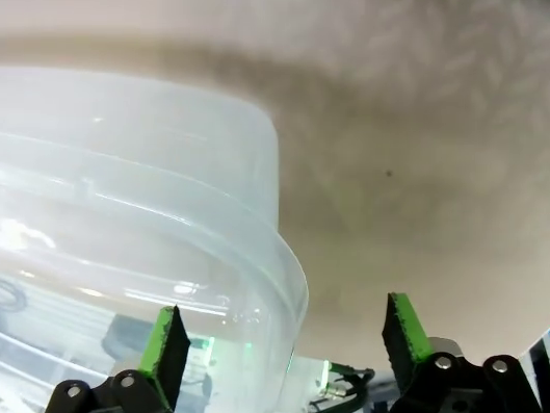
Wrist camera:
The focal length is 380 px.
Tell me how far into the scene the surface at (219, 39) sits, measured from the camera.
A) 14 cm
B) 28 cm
A) 14 cm

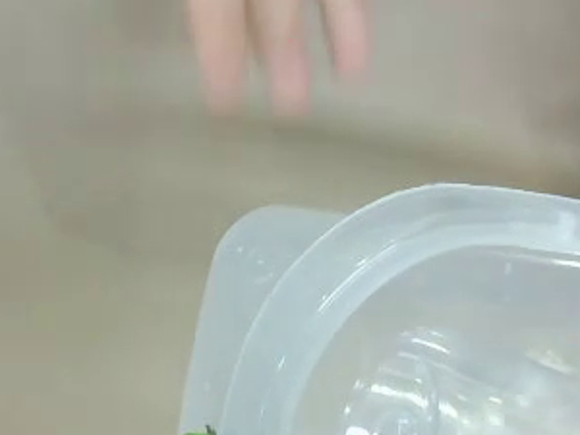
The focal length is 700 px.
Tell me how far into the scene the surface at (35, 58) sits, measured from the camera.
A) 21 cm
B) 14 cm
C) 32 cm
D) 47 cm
C) 32 cm

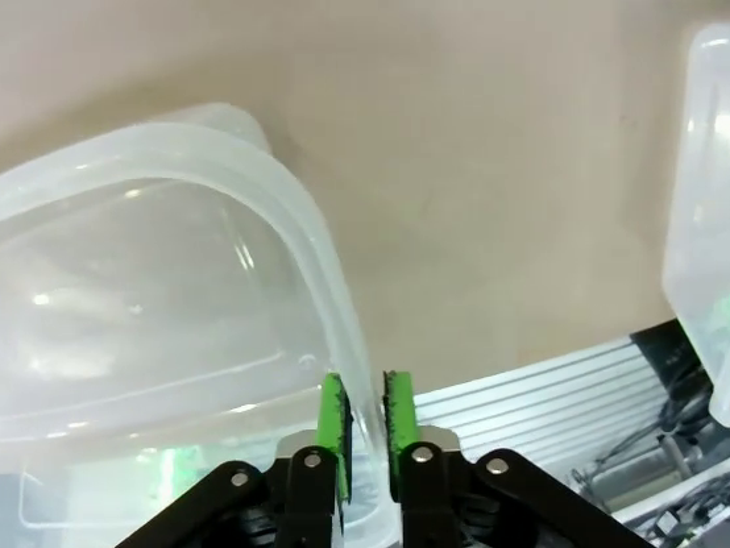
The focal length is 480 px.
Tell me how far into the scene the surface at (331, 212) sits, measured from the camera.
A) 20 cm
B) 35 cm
A) 20 cm

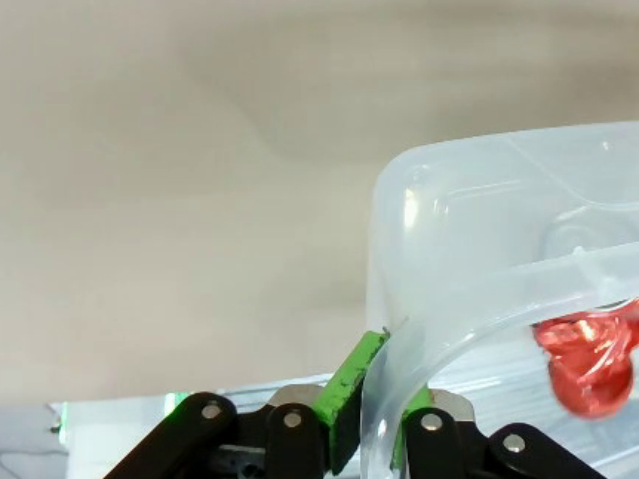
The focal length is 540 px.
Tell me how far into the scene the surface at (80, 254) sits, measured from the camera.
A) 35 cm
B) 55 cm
A) 35 cm

